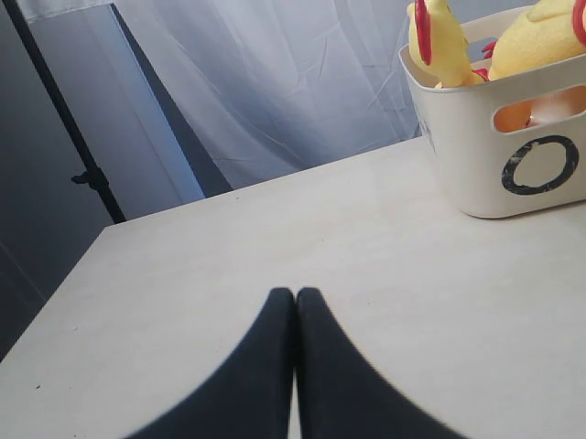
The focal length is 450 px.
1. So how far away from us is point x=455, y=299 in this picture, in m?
0.378
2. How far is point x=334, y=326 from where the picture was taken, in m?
0.095
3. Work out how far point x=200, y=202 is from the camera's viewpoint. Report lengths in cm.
73.6
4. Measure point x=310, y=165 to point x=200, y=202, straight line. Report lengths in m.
0.295
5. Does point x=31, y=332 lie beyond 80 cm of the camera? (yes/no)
no
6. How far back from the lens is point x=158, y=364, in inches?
16.8
